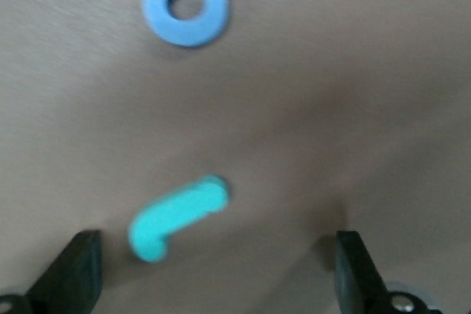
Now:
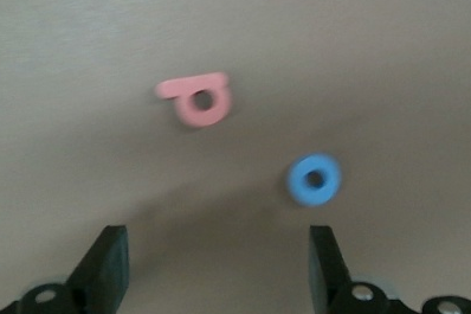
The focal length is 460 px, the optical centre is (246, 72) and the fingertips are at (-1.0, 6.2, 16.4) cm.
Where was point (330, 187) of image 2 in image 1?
[213, 15]
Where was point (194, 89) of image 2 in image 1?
out of view
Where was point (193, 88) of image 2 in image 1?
out of view
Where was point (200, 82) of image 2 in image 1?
out of view
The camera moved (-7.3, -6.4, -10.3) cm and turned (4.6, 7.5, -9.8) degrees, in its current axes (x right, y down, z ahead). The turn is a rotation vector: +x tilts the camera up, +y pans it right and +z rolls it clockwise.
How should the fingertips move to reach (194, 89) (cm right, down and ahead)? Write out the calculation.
Match in image 1: out of view, so can't triangulate
Depth ≈ 22.0 cm
Right of the camera = (x - centre x) · depth / focal length = (194 - 246) · 22.0 / 460 = -2.5 cm
Down from the camera = (y - centre y) · depth / focal length = (89 - 72) · 22.0 / 460 = 0.8 cm
Offset = (right, down, depth) - fingertips = (-2.5, 0.8, 22.0) - (-1.0, 6.2, 16.4) = (-1.5, -5.4, 5.6) cm
Is that point where the fingertips would close? no
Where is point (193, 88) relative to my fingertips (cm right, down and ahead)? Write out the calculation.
Match in image 1: out of view, so can't triangulate
Depth ≈ 22.0 cm
Right of the camera = (x - centre x) · depth / focal length = (193 - 246) · 22.0 / 460 = -2.5 cm
Down from the camera = (y - centre y) · depth / focal length = (88 - 72) · 22.0 / 460 = 0.8 cm
Offset = (right, down, depth) - fingertips = (-2.5, 0.8, 22.0) - (-1.0, 6.2, 16.4) = (-1.5, -5.4, 5.6) cm
Is that point where the fingertips would close? no
